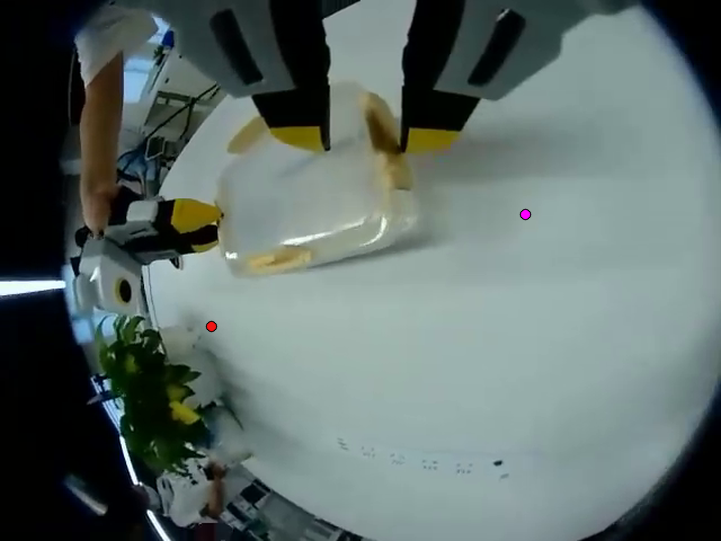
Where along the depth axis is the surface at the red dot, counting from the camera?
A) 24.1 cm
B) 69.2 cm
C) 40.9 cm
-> C
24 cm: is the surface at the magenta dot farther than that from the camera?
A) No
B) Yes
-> A
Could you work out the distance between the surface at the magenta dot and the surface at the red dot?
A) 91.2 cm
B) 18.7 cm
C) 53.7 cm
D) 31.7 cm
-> C
